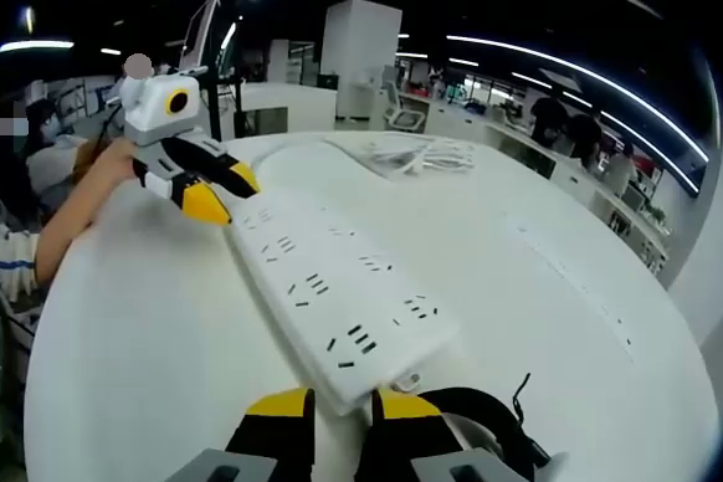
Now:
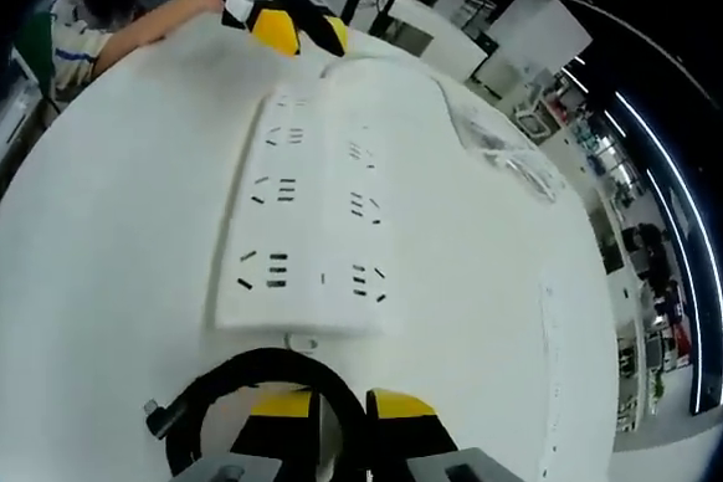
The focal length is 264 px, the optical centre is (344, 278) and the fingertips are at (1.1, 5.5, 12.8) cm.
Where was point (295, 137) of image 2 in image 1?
[285, 245]
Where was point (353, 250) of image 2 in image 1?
[394, 293]
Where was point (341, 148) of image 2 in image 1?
[323, 233]
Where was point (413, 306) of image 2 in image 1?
[455, 304]
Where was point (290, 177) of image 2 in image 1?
[311, 274]
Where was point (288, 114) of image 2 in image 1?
[265, 232]
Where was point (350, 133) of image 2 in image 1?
[317, 219]
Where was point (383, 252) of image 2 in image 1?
[411, 282]
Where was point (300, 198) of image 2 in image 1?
[331, 284]
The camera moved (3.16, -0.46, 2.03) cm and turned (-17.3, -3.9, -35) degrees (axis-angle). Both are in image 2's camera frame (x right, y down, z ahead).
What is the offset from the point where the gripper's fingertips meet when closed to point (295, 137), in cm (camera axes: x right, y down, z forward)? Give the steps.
Same point in image 1: (285, 245)
Lens distortion: too large to triangulate
Depth ≈ 15.2 cm
Right of the camera ≈ -3.2 cm
Down from the camera ≈ -9.2 cm
From the fingertips = (right, down, depth) − fingertips = (-3.2, -9.2, 15.2) − (1.1, 5.5, 12.8) = (-4.3, -14.7, 2.4) cm
Is that point where the fingertips would close? no
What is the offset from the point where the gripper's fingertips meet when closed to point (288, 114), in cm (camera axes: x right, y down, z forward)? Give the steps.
Same point in image 1: (265, 232)
Lens distortion: too large to triangulate
Depth ≈ 16.2 cm
Right of the camera ≈ -4.1 cm
Down from the camera ≈ -11.9 cm
From the fingertips = (right, down, depth) − fingertips = (-4.1, -11.9, 16.2) − (1.1, 5.5, 12.8) = (-5.2, -17.4, 3.4) cm
Is that point where the fingertips would close? no
